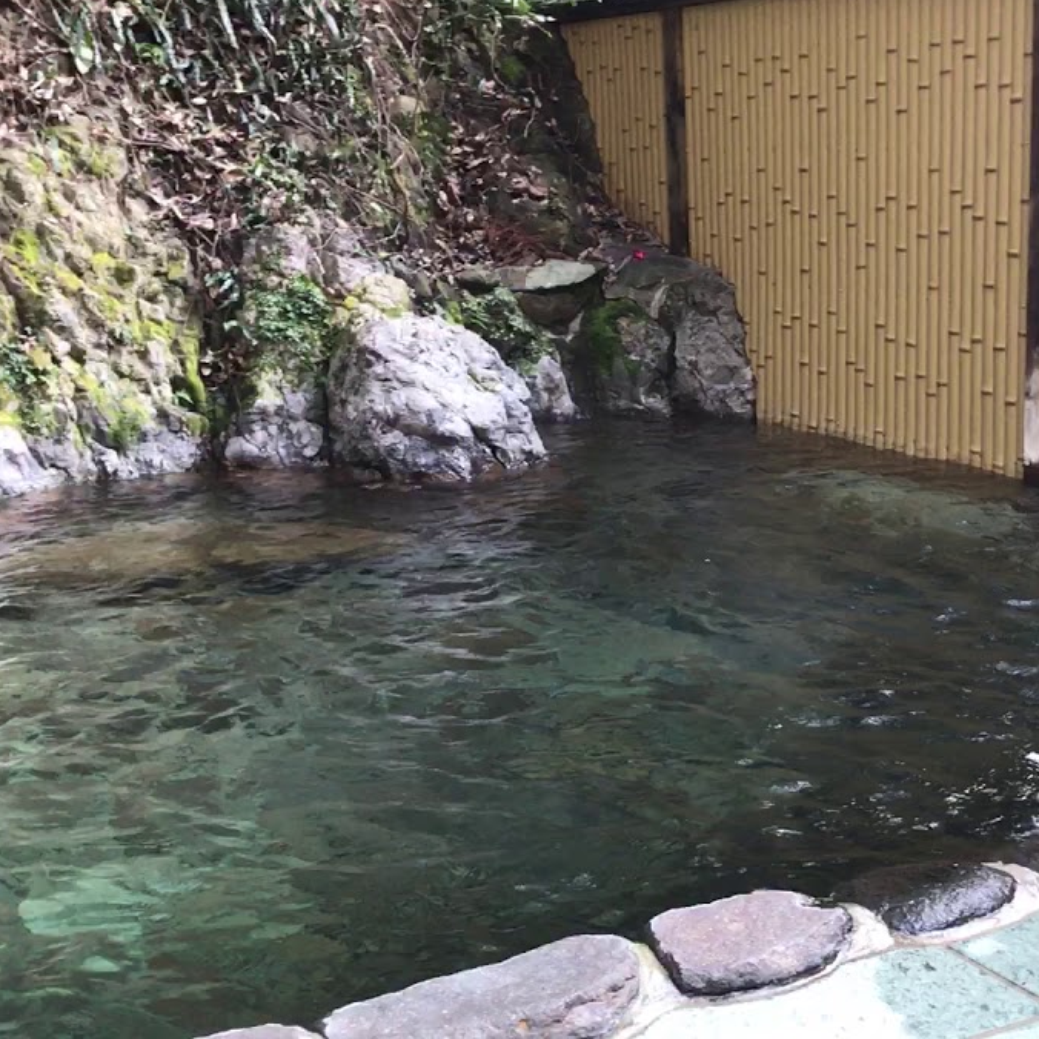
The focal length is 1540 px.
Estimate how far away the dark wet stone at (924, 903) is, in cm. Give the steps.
Endpoints: (834, 898), (1015, 885)
Real size ≈ 35.8 cm
Size in the image = √((1015 - 834)² + (898 - 885)²) = 181 px
Depth = focal length · real size / size in the image = 1540 · 35.8 / 181 = 304.6 cm
